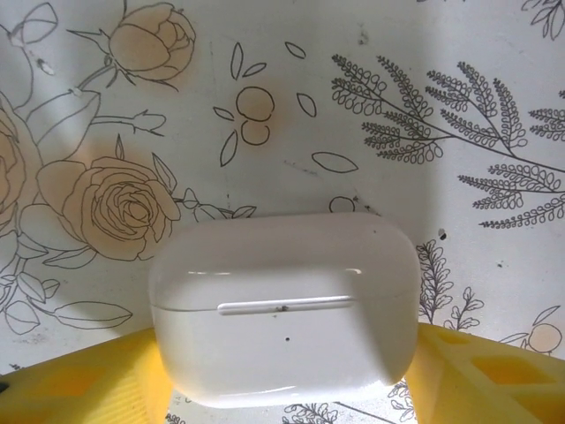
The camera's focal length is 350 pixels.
What's the grasp width for the white charging case? Report lengths in mm. Just the number.
Answer: 57
